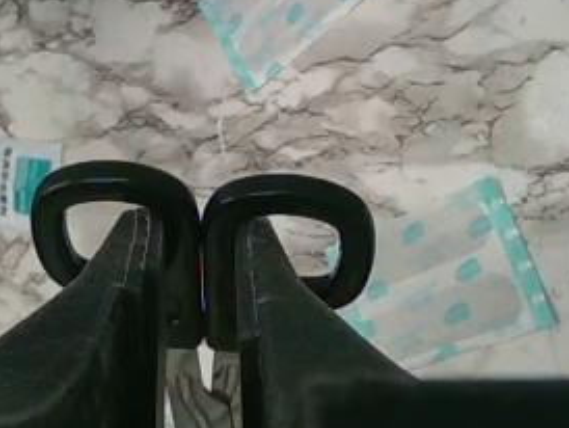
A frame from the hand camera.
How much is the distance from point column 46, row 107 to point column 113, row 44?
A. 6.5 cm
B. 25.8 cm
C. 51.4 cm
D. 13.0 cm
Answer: A.
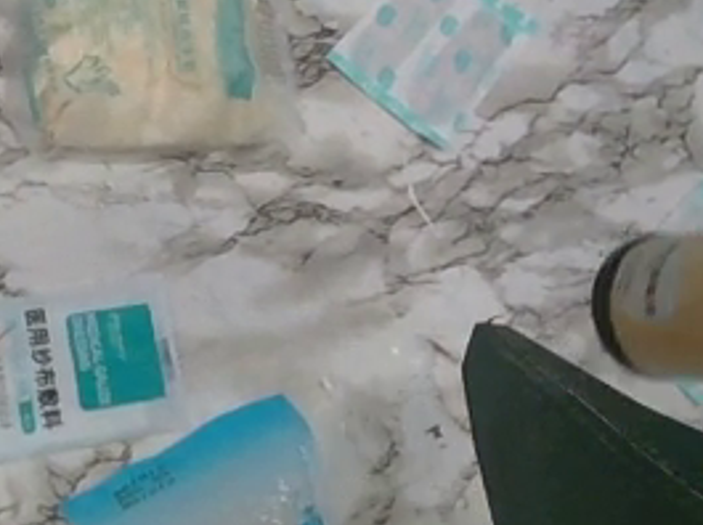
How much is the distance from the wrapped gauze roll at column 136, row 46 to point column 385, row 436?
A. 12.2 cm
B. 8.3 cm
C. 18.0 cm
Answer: C.
